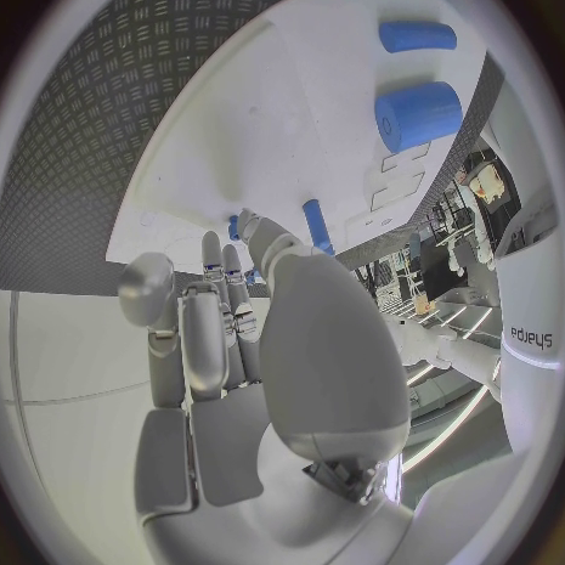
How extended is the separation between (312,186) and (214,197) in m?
0.092

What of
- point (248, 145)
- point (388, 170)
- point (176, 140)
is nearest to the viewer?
point (176, 140)

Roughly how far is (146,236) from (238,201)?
0.100 metres

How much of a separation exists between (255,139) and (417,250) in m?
2.367

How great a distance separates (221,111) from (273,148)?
1.70 inches

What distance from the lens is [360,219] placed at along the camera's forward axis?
0.233 meters

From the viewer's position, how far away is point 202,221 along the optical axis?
14.4 cm

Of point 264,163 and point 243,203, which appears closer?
point 264,163

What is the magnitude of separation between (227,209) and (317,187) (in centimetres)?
8.9

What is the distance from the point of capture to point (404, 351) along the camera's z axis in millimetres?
329

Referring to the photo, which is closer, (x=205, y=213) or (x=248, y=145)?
(x=248, y=145)

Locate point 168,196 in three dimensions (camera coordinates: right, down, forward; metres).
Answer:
(-0.088, -0.055, 0.102)

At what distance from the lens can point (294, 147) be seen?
0.345 feet

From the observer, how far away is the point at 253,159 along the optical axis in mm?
106

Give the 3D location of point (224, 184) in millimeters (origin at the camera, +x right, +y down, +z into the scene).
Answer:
(-46, -63, 116)

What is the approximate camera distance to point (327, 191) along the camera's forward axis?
16.0cm

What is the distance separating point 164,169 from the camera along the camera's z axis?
8.2cm

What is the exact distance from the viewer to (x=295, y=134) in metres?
0.095

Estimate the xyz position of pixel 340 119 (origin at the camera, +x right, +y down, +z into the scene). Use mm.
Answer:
(42, -91, 89)

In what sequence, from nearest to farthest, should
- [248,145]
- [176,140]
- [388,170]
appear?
[176,140] < [248,145] < [388,170]

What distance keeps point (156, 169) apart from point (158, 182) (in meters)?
0.011

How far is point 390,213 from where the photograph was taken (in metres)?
0.238
